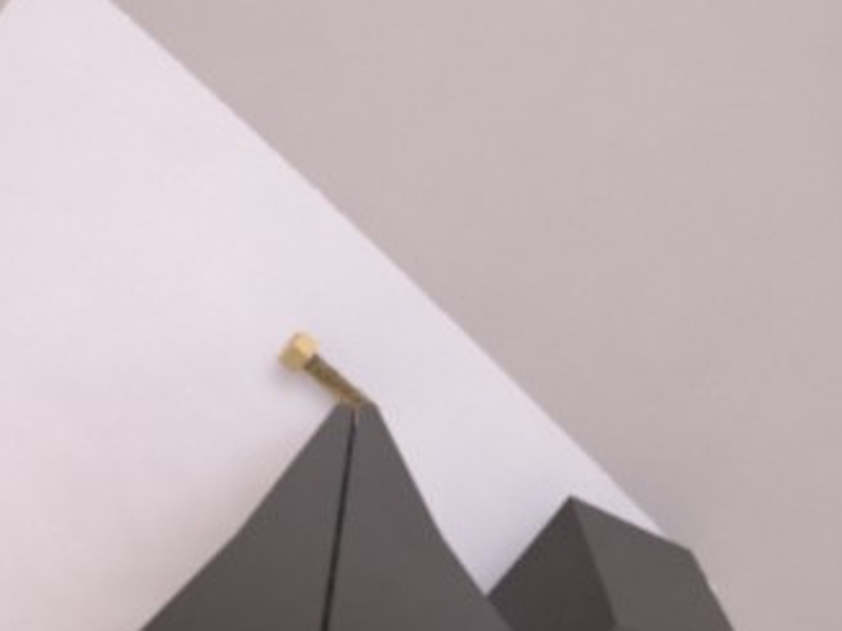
What forward advance puts the fingertips level with the bolt? Answer in cm. A rough figure will do.
Answer: 1 cm.
Is the cube left or right of the gripper, and by how much? Answer in cm. A rough figure will do.
Answer: Right 5 cm.
you need to point at the cube - up or down in your camera picture?
Answer: Down.
Is it a move to the right to line the TCP up with the point at (766, 606)? Answer yes or no.
Answer: Yes.
Operator question: how far should I jog the arm left/right and up/down to center on the point at (338, 230)? Answer in cm. A rough figure will do.
Answer: Left 0 cm; up 4 cm.
